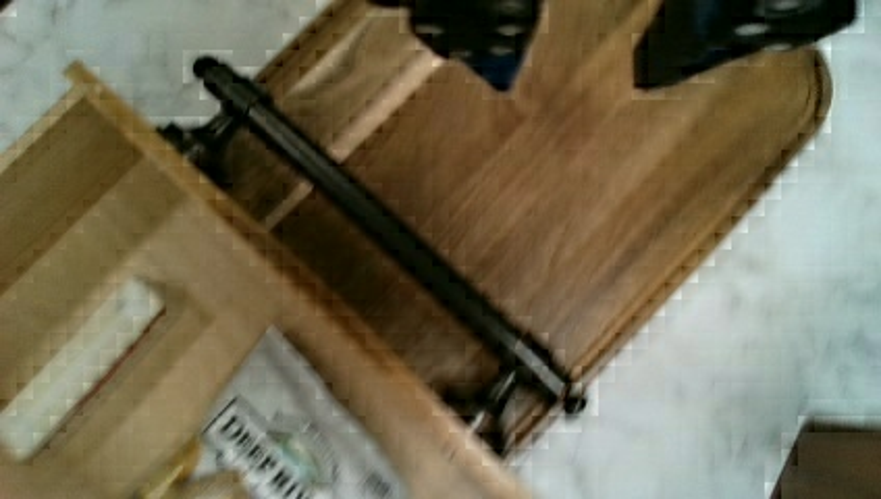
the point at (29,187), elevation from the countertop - 8.5 cm
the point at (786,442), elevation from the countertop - 0.0 cm
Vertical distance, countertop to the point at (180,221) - 2.8 cm
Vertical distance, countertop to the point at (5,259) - 5.0 cm
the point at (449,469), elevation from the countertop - 2.8 cm
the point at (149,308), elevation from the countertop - 6.1 cm
